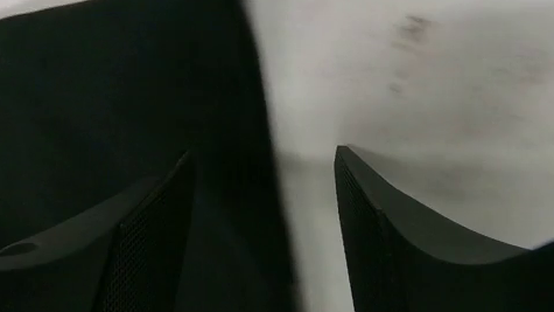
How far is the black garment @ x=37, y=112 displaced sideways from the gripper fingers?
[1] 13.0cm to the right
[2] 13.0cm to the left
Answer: 2
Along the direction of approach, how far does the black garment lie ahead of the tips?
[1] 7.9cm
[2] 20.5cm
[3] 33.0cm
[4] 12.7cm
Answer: 1
